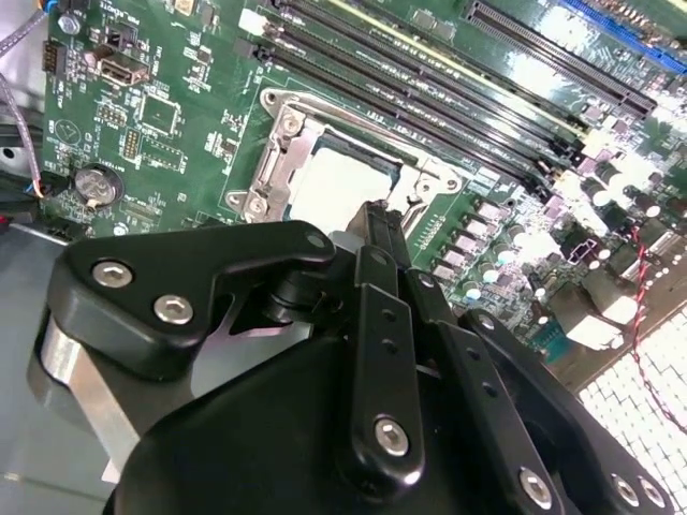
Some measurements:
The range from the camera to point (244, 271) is 4 in.
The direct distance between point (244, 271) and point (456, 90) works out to 5 in.
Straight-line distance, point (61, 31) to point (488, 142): 8 in.
